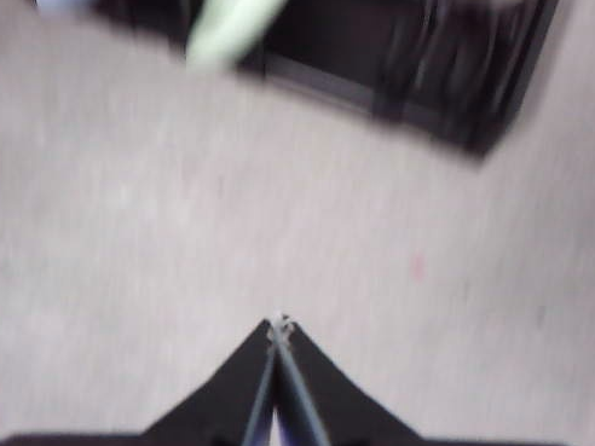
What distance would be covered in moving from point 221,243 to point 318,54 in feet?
0.550

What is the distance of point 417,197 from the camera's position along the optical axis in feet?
1.349

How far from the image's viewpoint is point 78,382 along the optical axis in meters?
0.389

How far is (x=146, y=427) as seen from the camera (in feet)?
1.247

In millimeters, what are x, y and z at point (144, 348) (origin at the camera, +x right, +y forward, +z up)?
(-111, 393, -92)

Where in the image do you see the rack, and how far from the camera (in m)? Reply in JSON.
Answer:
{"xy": [419, 42], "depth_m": 0.410}

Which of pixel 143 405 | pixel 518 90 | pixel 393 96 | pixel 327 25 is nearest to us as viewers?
pixel 518 90

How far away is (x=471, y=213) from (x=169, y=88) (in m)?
0.255

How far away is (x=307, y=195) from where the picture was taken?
41.5cm

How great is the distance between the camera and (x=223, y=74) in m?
0.442

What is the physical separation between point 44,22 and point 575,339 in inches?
18.96

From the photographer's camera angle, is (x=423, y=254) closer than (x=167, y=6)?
Yes

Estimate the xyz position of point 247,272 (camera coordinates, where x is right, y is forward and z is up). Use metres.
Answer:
(-0.037, 0.403, -0.037)

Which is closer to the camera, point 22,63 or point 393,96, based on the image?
point 393,96

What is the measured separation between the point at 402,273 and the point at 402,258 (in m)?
0.012

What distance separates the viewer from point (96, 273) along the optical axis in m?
0.408

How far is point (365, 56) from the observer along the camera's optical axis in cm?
43.1

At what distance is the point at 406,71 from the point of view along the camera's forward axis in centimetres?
40.6
